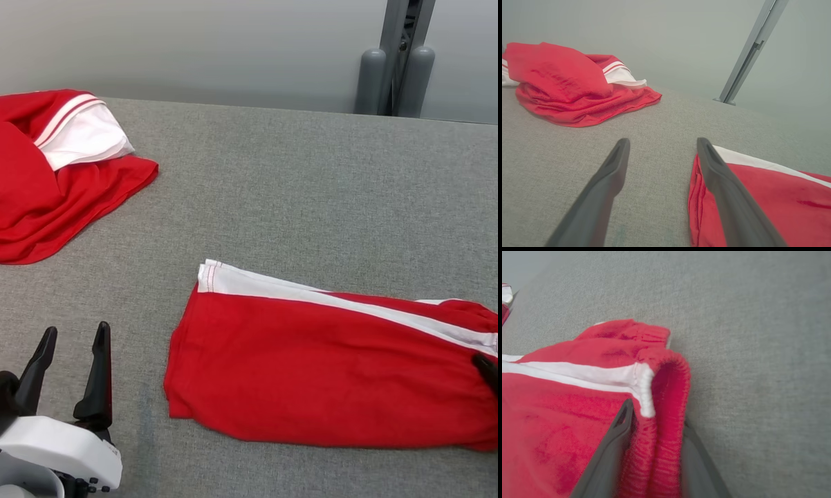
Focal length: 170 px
**Question:** I'd like the distance from the camera to the spot at [748, 438].
a) 2.4 cm b) 5.0 cm c) 3.5 cm d) 7.4 cm
**Answer:** d)

**Question:** Does the garment at [549, 415] or the spot at [645, 368] sit farther from the camera?
a) the garment at [549, 415] b) the spot at [645, 368]
**Answer:** a)

**Question:** How far away does the spot at [715, 268] sit from the point where this was shot?
a) 19.6 cm b) 36.7 cm c) 69.0 cm d) 10.4 cm
**Answer:** d)

**Question:** Looking at this photo, what's the depth of the spot at [662, 485]?
a) 7.1 cm b) 29.3 cm c) 14.4 cm
**Answer:** a)

**Question:** i need the depth for the spot at [531, 430]
a) 11.2 cm b) 16.6 cm
**Answer:** a)

**Question:** Measure the spot at [764, 469] to the garment at [549, 415], straight line.
a) 46.2 cm b) 24.2 cm c) 12.7 cm
**Answer:** c)

